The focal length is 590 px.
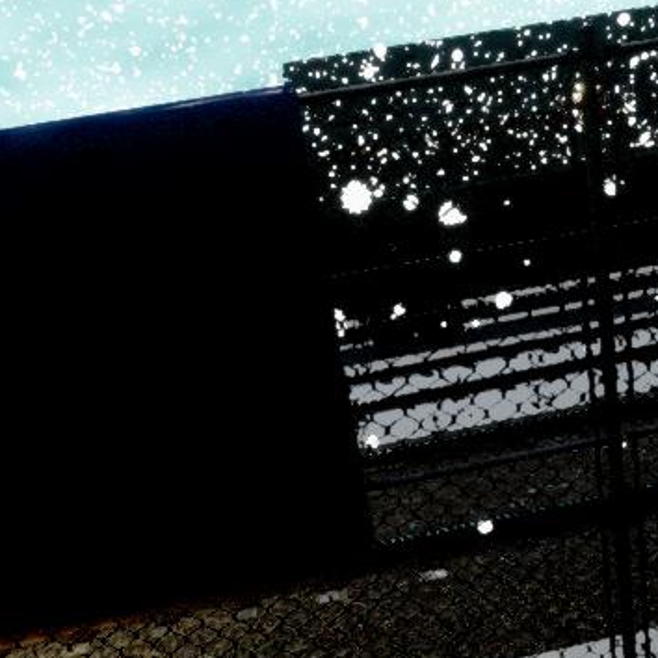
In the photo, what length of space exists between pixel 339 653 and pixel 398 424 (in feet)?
15.3

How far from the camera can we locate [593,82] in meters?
2.38

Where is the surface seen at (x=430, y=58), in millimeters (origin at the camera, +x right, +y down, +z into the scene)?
(7177, -18096, 42834)

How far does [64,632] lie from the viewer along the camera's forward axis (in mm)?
4379

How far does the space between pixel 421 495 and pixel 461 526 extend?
4.17 ft

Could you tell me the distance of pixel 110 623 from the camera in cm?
437

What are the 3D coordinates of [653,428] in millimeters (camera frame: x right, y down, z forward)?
(1483, 458, 2555)

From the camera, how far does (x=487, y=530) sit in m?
4.28

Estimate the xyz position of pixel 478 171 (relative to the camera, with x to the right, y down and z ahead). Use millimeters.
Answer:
(10964, -10989, 43717)

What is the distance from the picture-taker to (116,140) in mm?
2301

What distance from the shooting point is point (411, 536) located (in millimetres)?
4393

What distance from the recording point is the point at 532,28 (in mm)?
42746

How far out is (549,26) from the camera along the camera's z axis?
140 ft

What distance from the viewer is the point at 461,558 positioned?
169 inches
